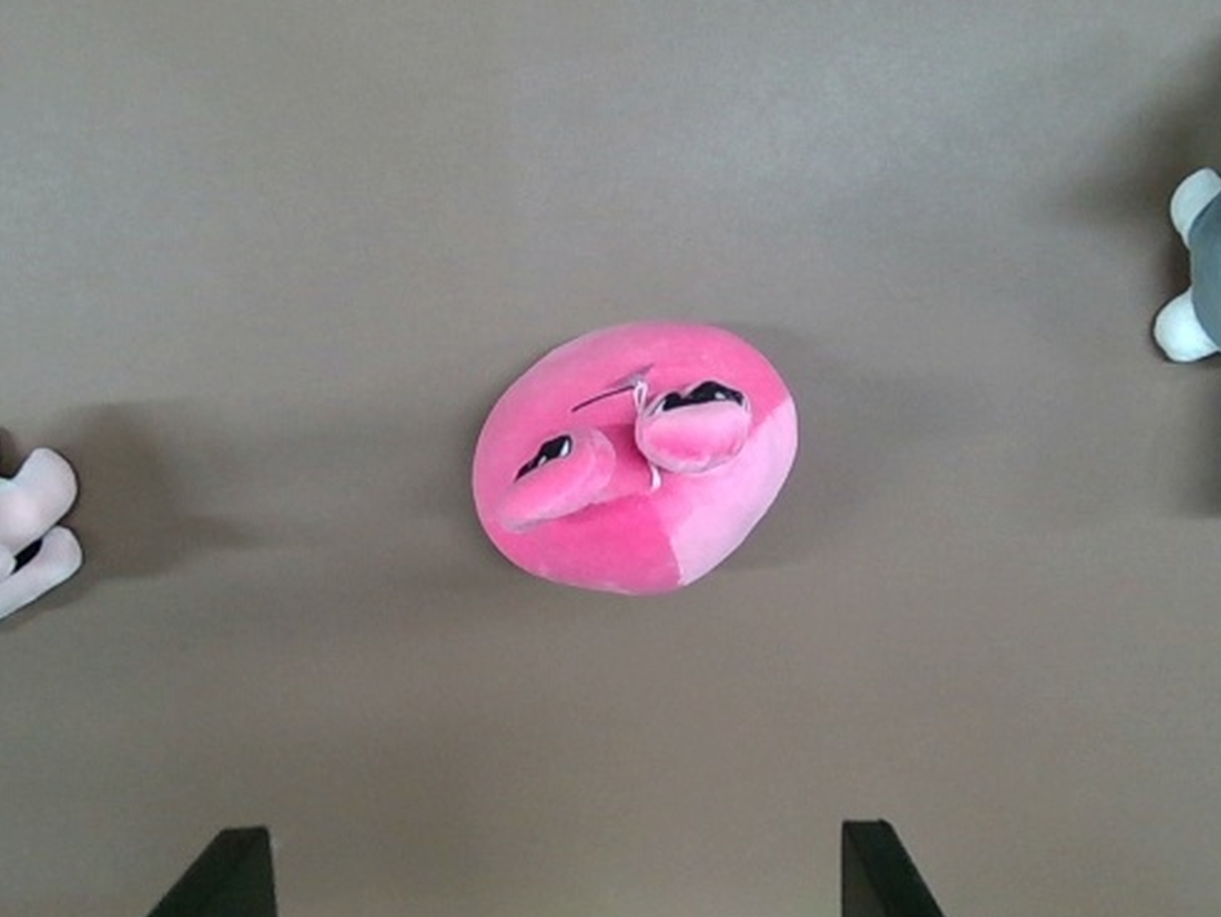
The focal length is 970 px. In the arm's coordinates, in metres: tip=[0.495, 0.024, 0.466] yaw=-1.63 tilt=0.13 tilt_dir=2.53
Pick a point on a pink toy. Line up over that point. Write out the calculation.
Pink toy: at (636, 454)
Going straight down, the gripper lands at: (640, 465)
Error right in the picture ~ -0.001 m
Error up in the picture ~ 0.005 m
Picture right, in the arm's axes = (cos(yaw), sin(yaw)) = (cos(-1.63), sin(-1.63)) = (-0.059, -0.998)
Picture up, in the arm's axes = (-sin(yaw), cos(yaw)) = (0.998, -0.059)
Move = error right * picture right + error up * picture up = -0.001 * (-0.059, -0.998) + 0.005 * (0.998, -0.059) = (0.005, 0.001) m
Goal = tip + move = (0.495, 0.024) + (0.005, 0.001) = (0.500, 0.025) m
Length of the move = sqrt(0.005**2 + 0.001**2) = 0.005 m
Lined up already (within 0.02 m)? 0.005 < 0.02, so yes
